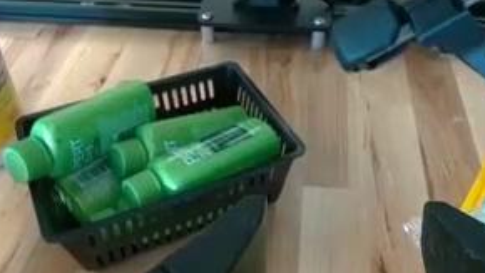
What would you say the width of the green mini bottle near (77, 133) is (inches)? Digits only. 1.4
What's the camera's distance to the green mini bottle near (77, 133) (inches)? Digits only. 12.4
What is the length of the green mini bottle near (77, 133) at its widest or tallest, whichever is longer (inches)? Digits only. 3.8
